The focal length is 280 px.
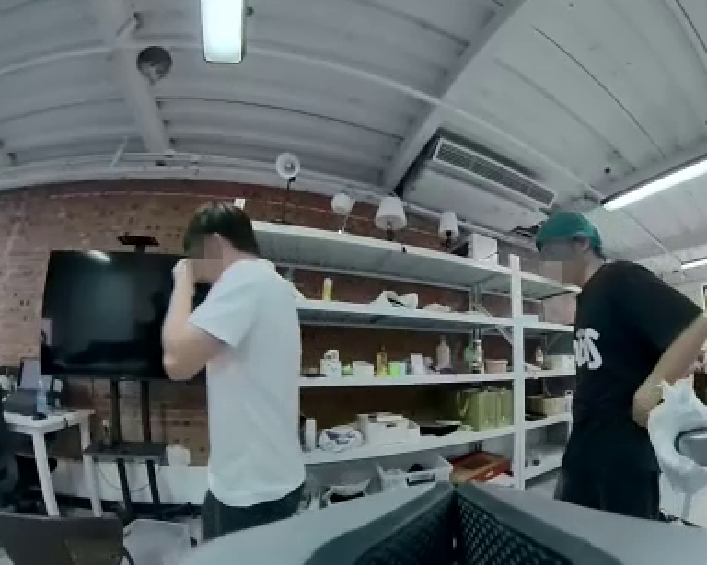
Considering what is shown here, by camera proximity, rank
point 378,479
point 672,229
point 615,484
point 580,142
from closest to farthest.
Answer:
point 615,484 < point 378,479 < point 580,142 < point 672,229

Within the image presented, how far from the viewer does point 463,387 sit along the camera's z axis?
1915mm

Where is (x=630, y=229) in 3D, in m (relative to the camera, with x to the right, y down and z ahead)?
(3.333, -0.916, 2.435)

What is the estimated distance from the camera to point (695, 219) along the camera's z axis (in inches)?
68.86

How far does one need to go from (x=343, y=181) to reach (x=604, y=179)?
2.380 metres

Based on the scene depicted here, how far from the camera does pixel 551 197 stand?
2.092 meters

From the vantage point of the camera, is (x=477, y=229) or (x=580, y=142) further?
(x=477, y=229)

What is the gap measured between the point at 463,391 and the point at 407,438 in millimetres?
587

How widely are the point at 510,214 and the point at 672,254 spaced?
2935 millimetres

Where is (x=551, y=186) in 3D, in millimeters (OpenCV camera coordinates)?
(1833, -1054, 2288)

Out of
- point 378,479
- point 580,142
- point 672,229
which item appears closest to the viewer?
point 378,479

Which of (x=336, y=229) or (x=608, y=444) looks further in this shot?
(x=336, y=229)

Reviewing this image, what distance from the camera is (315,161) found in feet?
8.571

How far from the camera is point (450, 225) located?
1978mm

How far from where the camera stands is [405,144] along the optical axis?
212.3cm

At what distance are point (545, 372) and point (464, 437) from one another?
933 millimetres

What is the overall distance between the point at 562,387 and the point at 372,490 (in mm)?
2130

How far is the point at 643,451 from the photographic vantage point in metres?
0.366

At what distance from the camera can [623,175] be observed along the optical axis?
1.786 meters

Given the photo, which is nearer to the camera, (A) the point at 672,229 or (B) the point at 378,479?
(B) the point at 378,479

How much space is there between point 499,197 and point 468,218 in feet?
1.436

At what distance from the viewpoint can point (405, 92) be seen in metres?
1.536

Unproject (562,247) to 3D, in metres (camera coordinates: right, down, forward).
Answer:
(0.659, -0.149, 0.750)
